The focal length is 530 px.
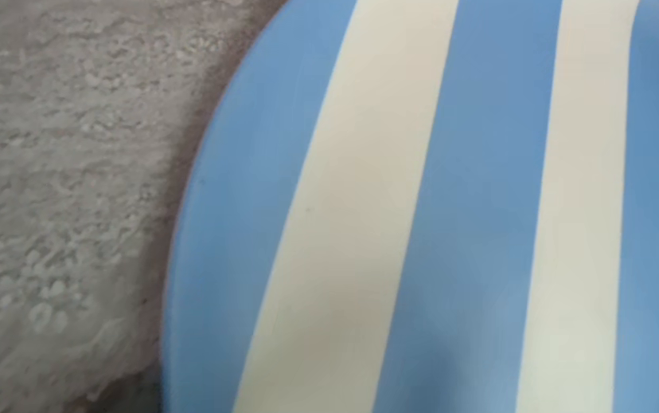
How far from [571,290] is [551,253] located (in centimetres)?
1.1

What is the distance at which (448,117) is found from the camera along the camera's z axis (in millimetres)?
138

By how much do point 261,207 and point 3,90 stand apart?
0.052 metres

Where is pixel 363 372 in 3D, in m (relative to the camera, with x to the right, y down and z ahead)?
(0.008, 0.032, 0.122)

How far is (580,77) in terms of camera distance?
155 mm

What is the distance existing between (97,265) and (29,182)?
1.9 centimetres

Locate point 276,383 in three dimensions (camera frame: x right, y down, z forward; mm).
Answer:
(-9, 31, 116)

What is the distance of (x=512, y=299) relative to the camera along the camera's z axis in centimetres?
13.7

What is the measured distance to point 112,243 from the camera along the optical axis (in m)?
0.115

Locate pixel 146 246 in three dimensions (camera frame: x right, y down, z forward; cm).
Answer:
(-3.5, 0.6, 11.7)

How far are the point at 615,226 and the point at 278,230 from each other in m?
0.100

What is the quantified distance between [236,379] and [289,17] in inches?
2.86

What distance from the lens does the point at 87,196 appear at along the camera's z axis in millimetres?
114

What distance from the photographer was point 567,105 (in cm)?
15.2

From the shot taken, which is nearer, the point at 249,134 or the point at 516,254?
the point at 249,134

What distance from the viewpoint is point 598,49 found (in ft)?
0.526

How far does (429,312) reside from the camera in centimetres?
13.0

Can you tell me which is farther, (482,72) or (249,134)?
(482,72)

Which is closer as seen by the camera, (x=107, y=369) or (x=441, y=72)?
(x=107, y=369)

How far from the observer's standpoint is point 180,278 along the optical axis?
0.112 metres

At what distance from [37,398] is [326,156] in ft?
0.211
